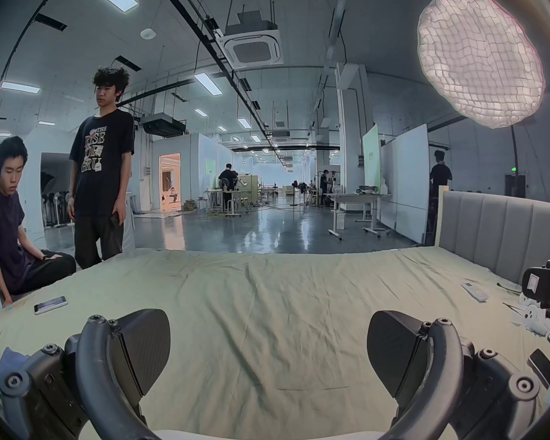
Estimate depth: point x=360, y=348. I need it in centimeters. Round it.
Roughly 36 cm from the viewpoint.
Given 200 cm, is point x=115, y=128 nearer the camera than that?
Yes
How much farther from the viewer is point x=138, y=124 than point x=389, y=296? I need it in centimeters. Round it.
By about 507 cm.
Estimate depth: point x=159, y=200. I need it in centimeters. Round it.
Depth: 681 cm.
From where this photo was taken, how far away is point x=195, y=287? I need it in centimeters. Round it.
Close to 66 cm.
